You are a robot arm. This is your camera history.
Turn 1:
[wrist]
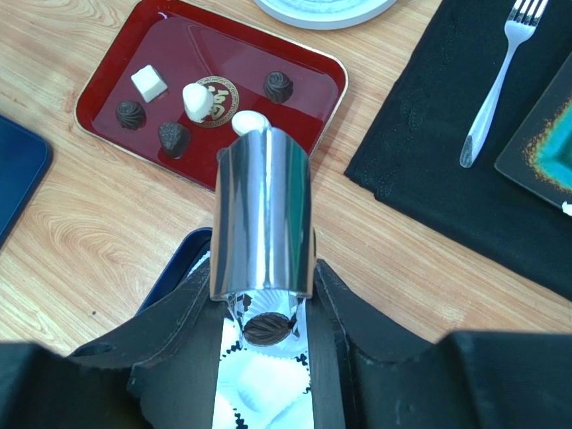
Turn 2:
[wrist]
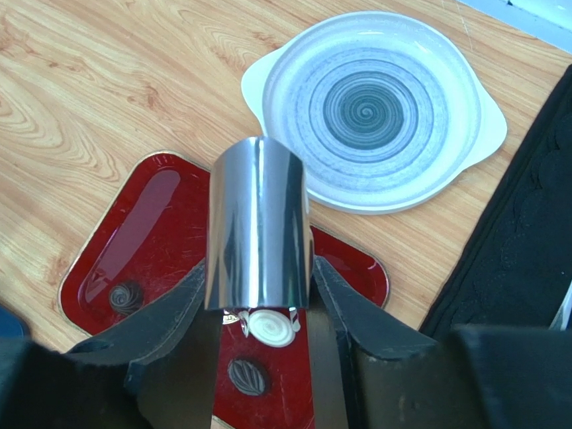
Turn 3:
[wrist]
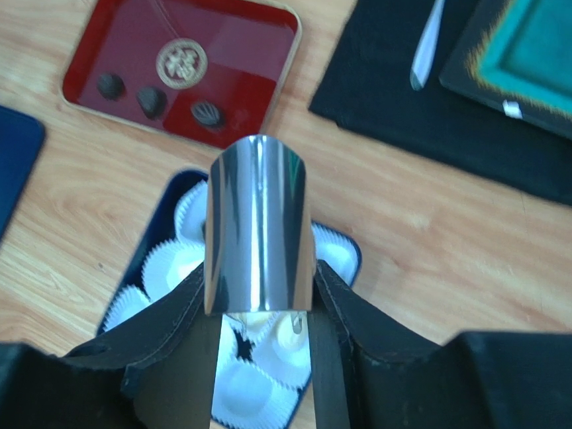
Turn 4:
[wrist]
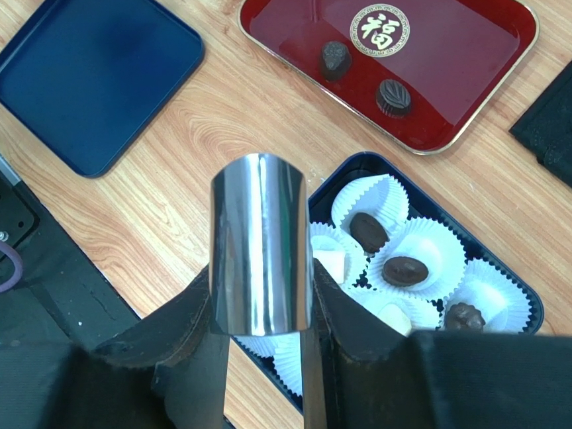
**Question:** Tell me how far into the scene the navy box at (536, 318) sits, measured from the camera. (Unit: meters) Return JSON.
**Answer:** {"result_m": 0.313}

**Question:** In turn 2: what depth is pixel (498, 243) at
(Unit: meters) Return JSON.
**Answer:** {"result_m": 0.350}

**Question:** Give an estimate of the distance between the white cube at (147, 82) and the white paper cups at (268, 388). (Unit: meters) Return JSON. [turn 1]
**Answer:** {"result_m": 0.307}

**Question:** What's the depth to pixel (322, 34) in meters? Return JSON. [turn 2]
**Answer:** {"result_m": 0.394}

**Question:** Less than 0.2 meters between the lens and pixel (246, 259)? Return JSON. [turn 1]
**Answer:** {"result": true}

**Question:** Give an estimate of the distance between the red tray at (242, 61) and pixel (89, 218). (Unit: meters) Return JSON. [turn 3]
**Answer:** {"result_m": 0.233}

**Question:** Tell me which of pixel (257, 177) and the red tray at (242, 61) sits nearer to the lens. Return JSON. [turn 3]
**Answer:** {"result": "pixel (257, 177)"}

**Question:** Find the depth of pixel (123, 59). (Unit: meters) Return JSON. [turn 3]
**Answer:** {"result_m": 0.469}

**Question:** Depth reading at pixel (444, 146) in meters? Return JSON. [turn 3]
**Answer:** {"result_m": 0.403}

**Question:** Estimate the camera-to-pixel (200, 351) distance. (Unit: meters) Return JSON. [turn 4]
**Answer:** {"result_m": 0.079}

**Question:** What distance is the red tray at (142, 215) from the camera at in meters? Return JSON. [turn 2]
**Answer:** {"result_m": 0.373}

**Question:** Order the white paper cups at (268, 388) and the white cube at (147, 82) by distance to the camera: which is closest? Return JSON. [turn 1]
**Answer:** {"result": "white paper cups"}

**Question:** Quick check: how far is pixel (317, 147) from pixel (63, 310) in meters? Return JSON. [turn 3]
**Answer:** {"result_m": 0.310}

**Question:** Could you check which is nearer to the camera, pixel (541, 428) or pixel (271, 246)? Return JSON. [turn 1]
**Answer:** {"result": "pixel (541, 428)"}

